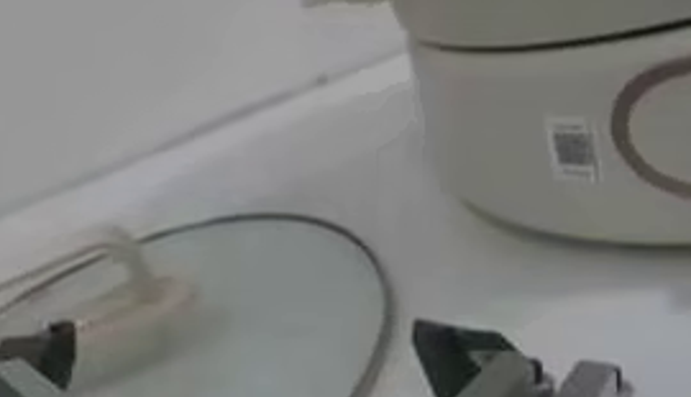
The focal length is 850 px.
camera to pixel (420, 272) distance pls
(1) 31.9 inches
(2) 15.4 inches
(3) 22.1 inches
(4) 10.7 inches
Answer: (2) 15.4 inches
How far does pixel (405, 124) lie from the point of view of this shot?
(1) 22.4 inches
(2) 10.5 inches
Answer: (1) 22.4 inches
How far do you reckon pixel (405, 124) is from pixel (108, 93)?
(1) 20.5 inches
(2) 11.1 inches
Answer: (2) 11.1 inches
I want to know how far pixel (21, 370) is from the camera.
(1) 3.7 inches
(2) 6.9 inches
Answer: (2) 6.9 inches
